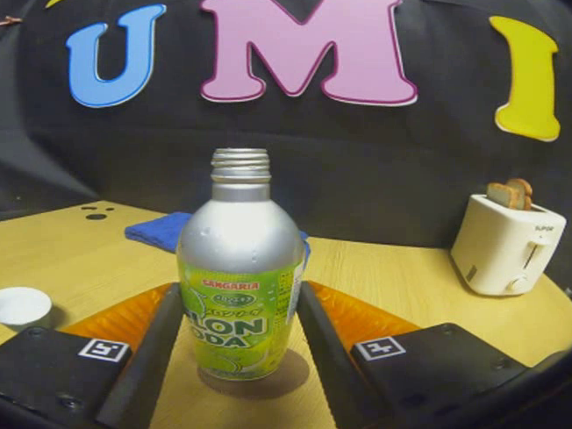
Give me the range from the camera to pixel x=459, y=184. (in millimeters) 456
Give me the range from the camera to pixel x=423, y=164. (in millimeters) 458
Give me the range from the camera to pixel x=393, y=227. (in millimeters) 510
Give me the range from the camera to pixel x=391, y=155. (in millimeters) 465
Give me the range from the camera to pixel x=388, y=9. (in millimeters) 349
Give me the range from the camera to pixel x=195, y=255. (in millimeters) 114
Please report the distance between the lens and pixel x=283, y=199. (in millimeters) 530
